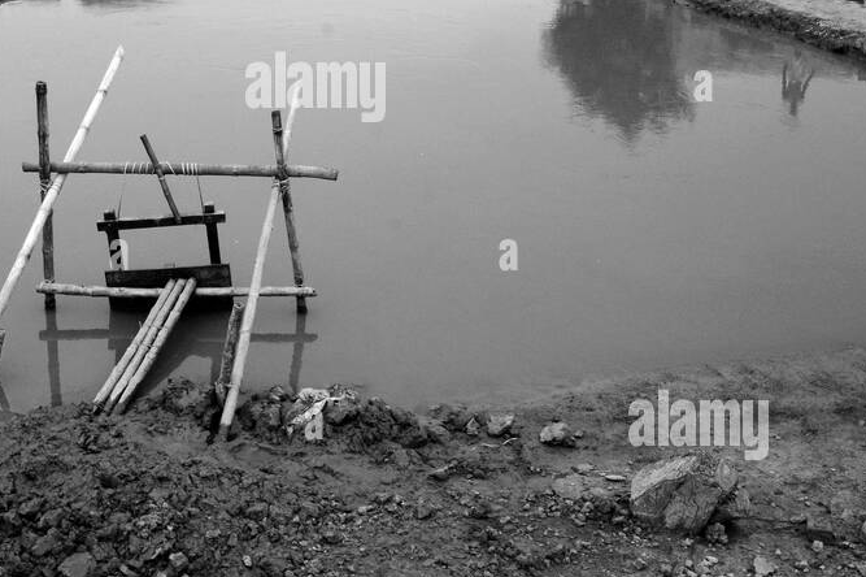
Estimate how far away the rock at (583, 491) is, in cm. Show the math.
Endpoints: (551, 486), (616, 500)
Real span ~ 31.1 cm
Span in the image = sqrt((616 - 551)**2 + (500 - 486)**2) = 66 px
Focal length ~ 1060 px
Depth = focal length * real span / span in the image = 1060 * 31.1 / 66 = 499.5 cm
